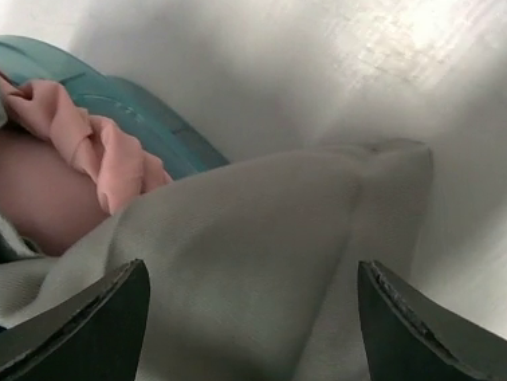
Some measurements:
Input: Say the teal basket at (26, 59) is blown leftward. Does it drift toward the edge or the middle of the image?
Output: the edge
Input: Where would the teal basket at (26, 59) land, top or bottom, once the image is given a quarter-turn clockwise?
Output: top
